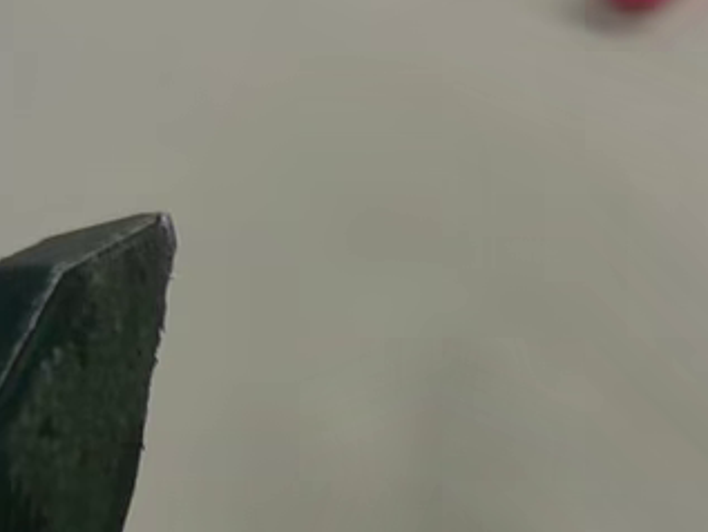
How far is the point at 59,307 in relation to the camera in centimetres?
7.0

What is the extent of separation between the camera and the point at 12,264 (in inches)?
2.91

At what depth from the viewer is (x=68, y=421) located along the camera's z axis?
0.070 m

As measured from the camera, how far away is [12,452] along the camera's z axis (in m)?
0.062
